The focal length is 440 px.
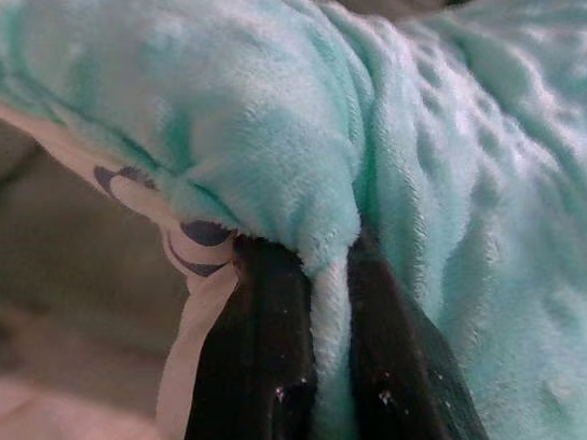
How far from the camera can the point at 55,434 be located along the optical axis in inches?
33.21

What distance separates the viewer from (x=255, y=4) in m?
0.098

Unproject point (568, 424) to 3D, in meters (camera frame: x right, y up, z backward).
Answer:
(0.051, -0.038, -0.086)

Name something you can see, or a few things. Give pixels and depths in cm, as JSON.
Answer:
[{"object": "pillow", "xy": [308, 153], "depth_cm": 7.7}]

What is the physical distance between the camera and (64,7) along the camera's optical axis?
0.310 ft

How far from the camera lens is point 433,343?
0.065 meters

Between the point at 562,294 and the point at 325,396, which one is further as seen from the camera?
the point at 562,294

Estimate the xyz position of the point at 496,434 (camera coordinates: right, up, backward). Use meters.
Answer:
(0.037, -0.039, -0.083)

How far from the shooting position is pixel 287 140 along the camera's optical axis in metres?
0.077

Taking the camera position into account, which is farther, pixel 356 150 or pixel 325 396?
pixel 356 150

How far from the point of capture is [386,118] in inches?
3.97

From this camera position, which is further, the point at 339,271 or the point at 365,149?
the point at 365,149

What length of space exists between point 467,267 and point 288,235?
1.85 inches

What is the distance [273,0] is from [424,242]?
0.066 m

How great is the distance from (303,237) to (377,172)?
31mm

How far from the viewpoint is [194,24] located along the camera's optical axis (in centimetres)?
8.9

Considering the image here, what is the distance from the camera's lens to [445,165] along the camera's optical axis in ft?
0.365

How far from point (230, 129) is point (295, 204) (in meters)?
0.018
